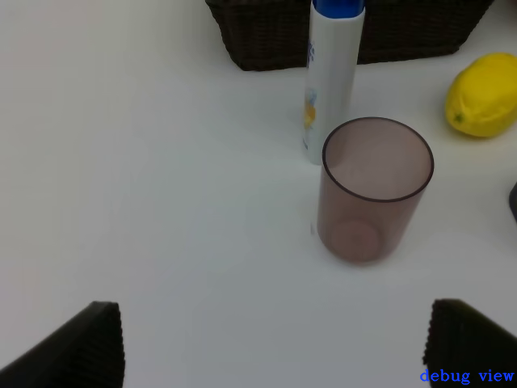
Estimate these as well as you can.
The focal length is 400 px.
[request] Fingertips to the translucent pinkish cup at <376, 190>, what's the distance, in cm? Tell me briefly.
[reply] 22.8 cm away.
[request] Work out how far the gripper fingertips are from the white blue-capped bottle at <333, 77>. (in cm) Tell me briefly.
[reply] That's about 25.5 cm.
